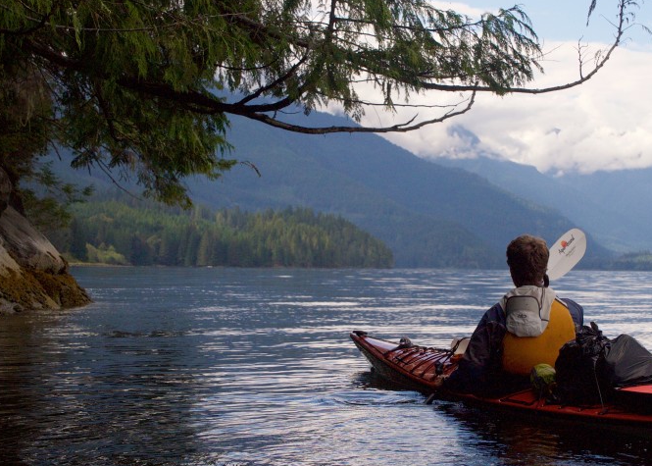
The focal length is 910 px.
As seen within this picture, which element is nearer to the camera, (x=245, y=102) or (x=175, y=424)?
(x=245, y=102)

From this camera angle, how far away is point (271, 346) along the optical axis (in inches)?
882

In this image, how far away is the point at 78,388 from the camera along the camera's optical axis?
1375 cm

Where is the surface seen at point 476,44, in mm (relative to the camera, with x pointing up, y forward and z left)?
(1604, 7674, -1277)

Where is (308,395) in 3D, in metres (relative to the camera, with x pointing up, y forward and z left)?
(-2.39, 13.56, 0.25)

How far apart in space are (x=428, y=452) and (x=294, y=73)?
4.07 meters

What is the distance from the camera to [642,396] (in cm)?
868

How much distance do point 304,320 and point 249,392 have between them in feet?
63.7

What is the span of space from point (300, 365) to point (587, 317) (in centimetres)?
2329

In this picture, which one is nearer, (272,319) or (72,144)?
(72,144)

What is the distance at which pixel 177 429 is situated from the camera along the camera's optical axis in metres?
10.5

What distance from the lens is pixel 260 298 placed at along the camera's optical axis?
169ft

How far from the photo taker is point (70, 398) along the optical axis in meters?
12.7

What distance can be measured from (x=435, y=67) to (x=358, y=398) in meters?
6.63

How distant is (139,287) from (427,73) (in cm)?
5505

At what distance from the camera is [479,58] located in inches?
304

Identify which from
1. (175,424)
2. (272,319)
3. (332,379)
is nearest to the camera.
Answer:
(175,424)

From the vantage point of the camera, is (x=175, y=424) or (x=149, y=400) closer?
(x=175, y=424)

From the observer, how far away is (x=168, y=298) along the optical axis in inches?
1871

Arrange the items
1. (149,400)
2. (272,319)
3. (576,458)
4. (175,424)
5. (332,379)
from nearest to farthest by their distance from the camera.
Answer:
(576,458), (175,424), (149,400), (332,379), (272,319)

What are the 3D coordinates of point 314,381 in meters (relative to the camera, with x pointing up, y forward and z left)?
(-2.49, 15.50, 0.19)

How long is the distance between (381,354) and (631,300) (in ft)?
152

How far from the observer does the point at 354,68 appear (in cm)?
736
